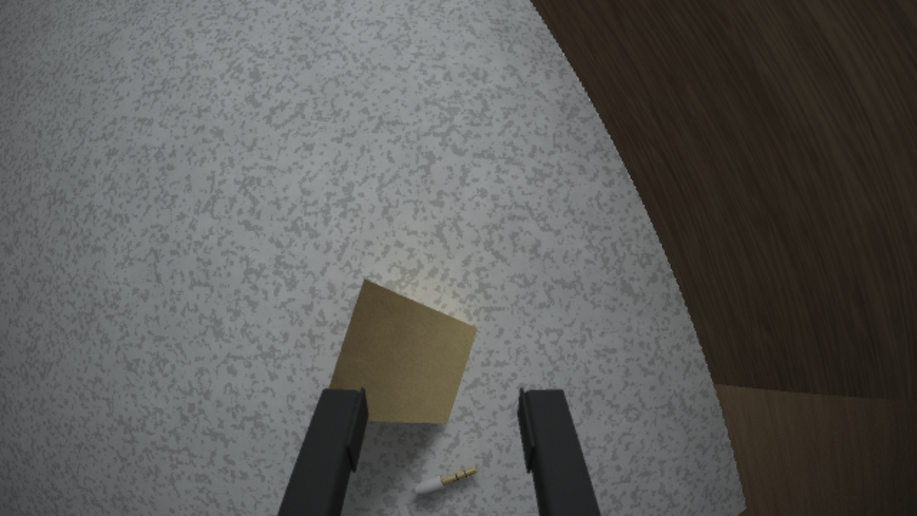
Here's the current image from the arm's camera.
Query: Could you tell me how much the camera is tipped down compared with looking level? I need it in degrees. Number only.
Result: 78
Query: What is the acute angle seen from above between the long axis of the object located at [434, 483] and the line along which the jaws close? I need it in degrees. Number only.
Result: 20
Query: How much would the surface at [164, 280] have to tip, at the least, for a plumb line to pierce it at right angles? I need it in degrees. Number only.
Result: 0
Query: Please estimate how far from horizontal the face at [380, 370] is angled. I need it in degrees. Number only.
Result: 53
